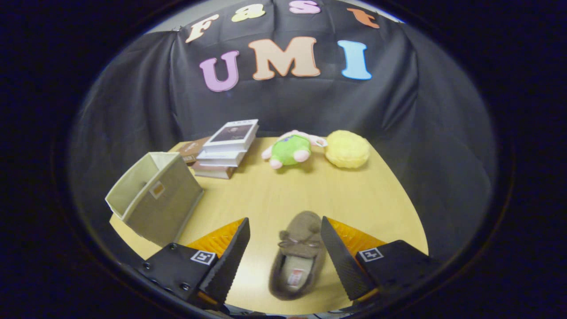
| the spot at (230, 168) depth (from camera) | 19.1 inches. |
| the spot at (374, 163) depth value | 18.7 inches. |
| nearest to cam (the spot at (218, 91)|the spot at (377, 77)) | The spot at (377, 77). |
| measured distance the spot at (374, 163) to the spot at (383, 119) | 16.6 inches. |
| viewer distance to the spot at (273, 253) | 10.2 inches. |
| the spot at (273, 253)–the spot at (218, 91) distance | 39.3 inches. |
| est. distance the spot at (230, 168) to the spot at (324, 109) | 23.8 inches. |
